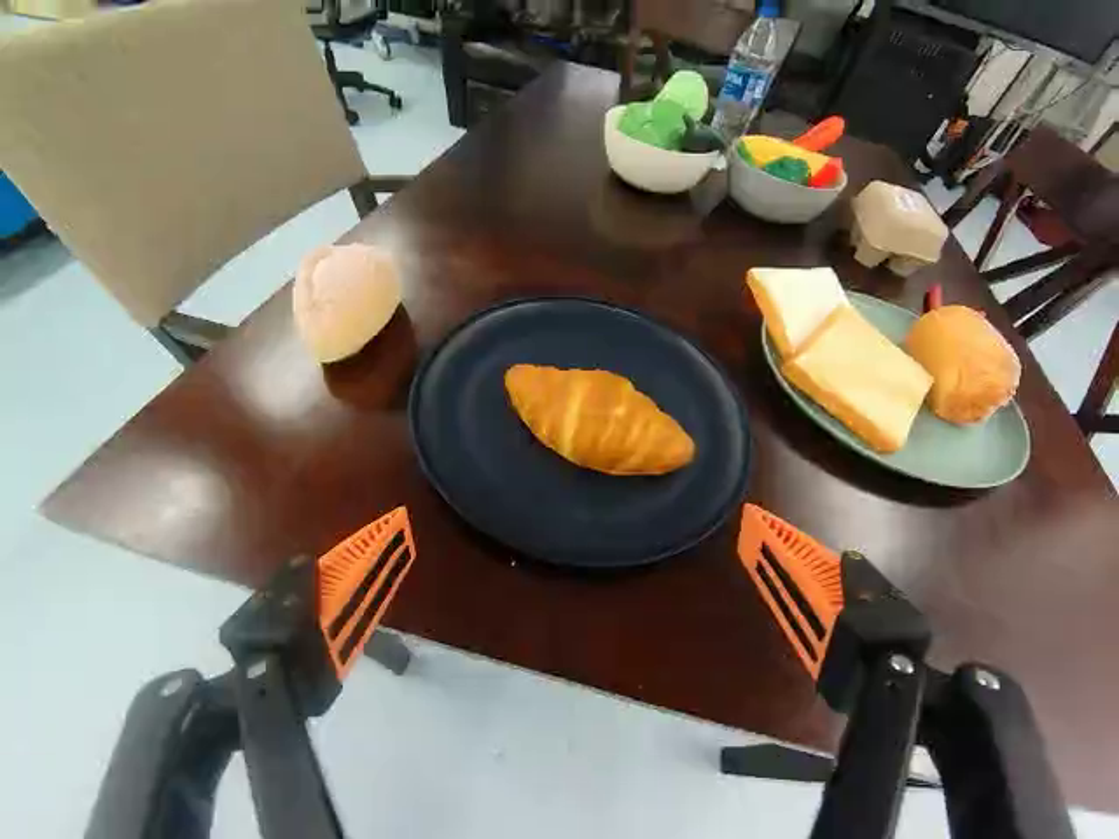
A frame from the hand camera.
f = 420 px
In real life, the one that is shorter in length out of the black plate at (x=565, y=514) and the round bun is the round bun.
The black plate at (x=565, y=514) sits, compared with the green plate at (x=981, y=455), to the left in the photo.
To place the croissant at the green plate at (x=981, y=455), the robot would have to move it horizontally to the right in the image.
